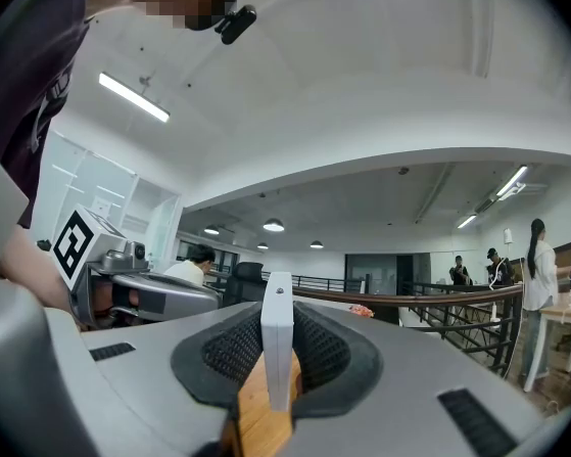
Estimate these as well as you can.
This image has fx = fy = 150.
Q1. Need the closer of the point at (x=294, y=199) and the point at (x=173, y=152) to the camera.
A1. the point at (x=173, y=152)

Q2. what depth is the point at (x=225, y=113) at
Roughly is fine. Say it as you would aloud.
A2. two hundred sixty-six centimetres

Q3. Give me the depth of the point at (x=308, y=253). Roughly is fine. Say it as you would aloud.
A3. seven hundred forty-seven centimetres

